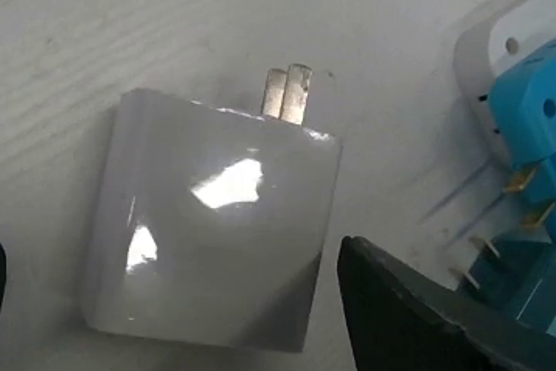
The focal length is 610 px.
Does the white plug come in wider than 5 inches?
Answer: No.
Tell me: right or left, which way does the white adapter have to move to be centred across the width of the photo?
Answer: left
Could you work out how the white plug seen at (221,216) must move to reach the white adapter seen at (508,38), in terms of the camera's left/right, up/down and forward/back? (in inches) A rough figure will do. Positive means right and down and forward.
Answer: +4, -2, +2
